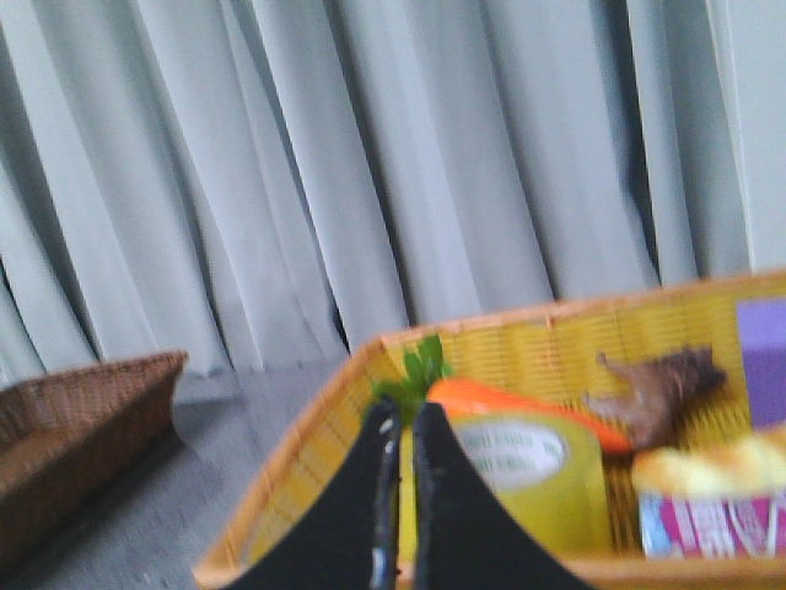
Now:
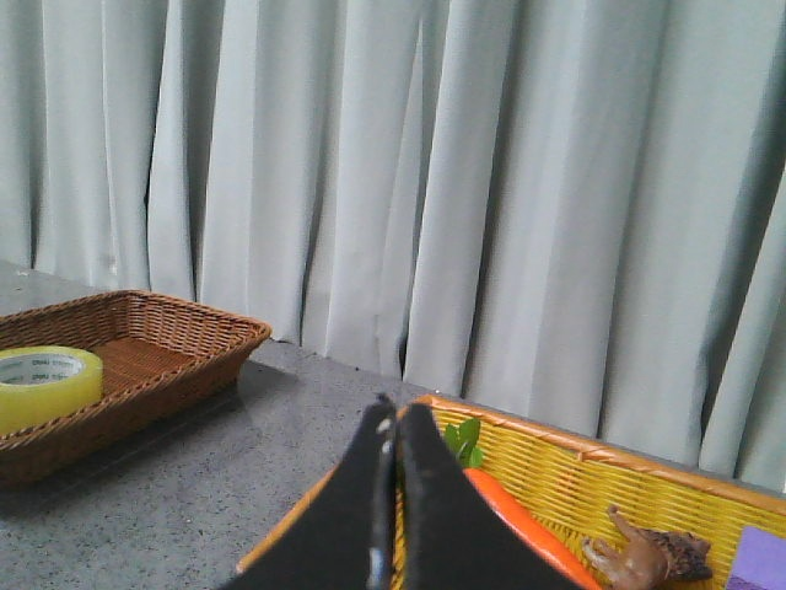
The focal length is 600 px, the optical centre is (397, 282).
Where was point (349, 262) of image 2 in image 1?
[244, 254]
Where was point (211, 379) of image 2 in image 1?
[135, 429]
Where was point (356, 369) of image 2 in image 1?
[299, 365]
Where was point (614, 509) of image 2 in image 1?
[603, 356]
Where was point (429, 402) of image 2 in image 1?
[379, 343]
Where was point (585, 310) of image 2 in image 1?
[497, 195]
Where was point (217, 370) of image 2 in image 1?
[141, 414]
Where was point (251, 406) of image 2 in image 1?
[195, 443]
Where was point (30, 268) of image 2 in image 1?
out of view
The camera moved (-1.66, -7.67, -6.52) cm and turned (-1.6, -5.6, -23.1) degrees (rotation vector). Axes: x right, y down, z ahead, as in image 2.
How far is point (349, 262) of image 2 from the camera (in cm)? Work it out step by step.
Same point in image 1: (244, 254)
Lens distortion: small
With the camera's turn undone = (244, 254) rotated by (1.6, 5.6, 23.1) degrees = (329, 193)
Parallax in y = 193 − 262 = -69 px
Pixels from centre = 193 − 282 = -89 px
Depth = (focal length × move down − pixels from centre × move ahead) ÷ parallax = (600 × (-7.67) − (-89) × (-6.52)) ÷ (-69) = (-4602 − 580.28) ÷ (-69) = -5182.28 ÷ (-69) = 75.1 cm
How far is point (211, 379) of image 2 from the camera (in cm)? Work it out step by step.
Same point in image 1: (135, 429)
Lens distortion: small
With the camera's turn undone = (135, 429) rotated by (1.6, 5.6, 23.1) degrees = (170, 308)
Parallax in y = 308 − 379 = -71 px
Pixels from centre = 308 − 282 = 26 px
Depth = (focal length × move down − pixels from centre × move ahead) ÷ parallax = (600 × (-7.67) − 26 × (-6.52)) ÷ (-71) = (-4602 − (-169.52)) ÷ (-71) = -4432.48 ÷ (-71) = 62.4 cm
